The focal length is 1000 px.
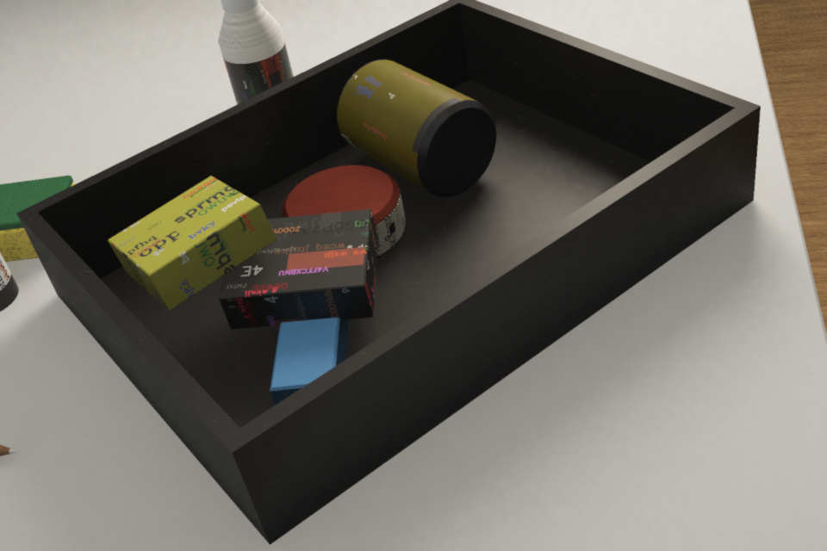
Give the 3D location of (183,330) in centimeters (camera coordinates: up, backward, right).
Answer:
(-3.7, -67.2, -15.5)

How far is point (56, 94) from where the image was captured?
3.237 ft

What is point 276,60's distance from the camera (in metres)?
0.811

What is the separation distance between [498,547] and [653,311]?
0.194 meters

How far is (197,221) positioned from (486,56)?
1.086 feet

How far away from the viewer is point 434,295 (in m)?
0.659

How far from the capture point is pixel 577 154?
76.0 centimetres

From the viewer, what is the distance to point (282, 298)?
0.609 meters

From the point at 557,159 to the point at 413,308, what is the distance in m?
0.188

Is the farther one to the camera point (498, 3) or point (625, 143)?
point (498, 3)

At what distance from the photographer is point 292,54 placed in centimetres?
97.4

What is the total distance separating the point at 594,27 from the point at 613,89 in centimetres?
21.1

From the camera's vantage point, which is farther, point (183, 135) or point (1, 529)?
point (183, 135)

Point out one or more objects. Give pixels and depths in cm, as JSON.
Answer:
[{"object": "box", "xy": [306, 272], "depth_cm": 61.5}]

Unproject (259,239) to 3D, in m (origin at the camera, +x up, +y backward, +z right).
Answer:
(0.022, -0.618, -0.095)

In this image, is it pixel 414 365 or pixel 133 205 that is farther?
pixel 133 205

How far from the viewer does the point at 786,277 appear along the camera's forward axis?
0.625 metres

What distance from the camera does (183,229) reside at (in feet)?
2.011
